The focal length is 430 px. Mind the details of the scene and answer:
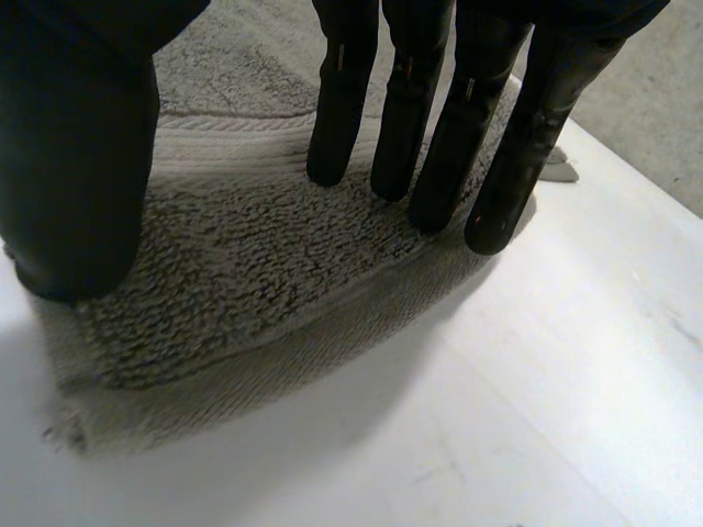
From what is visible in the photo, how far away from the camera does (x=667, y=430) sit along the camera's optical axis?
16.2cm

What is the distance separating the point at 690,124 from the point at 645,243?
29.8cm

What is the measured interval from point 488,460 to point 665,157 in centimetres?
57.2

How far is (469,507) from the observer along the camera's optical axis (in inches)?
4.00

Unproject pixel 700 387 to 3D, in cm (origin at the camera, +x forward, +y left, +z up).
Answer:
(20.0, -16.4, -5.9)

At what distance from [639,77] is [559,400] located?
536 mm

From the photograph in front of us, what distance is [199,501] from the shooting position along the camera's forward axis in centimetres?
8.0

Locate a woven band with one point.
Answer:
(231, 138)

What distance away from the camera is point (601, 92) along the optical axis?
54.2 centimetres

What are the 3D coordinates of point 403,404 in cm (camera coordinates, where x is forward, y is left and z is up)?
(11.3, -1.5, -3.8)

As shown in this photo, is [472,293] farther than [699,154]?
No

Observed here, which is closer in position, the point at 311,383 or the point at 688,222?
the point at 311,383

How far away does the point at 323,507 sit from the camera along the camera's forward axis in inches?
3.40

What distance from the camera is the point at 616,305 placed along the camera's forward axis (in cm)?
21.7

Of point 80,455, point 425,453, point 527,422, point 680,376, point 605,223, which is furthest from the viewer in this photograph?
point 605,223

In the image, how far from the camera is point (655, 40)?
49.7cm

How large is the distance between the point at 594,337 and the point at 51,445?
19.3 cm

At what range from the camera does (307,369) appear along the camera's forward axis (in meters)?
0.110
